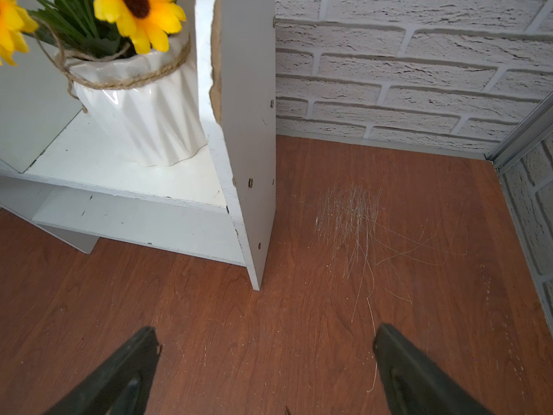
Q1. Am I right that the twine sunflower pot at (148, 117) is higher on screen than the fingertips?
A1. Yes

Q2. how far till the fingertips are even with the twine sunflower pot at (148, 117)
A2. About 4.2 inches

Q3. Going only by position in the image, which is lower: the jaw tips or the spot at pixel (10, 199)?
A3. The jaw tips

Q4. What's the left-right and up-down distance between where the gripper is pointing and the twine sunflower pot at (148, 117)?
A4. 3.4 inches left, 2.6 inches up

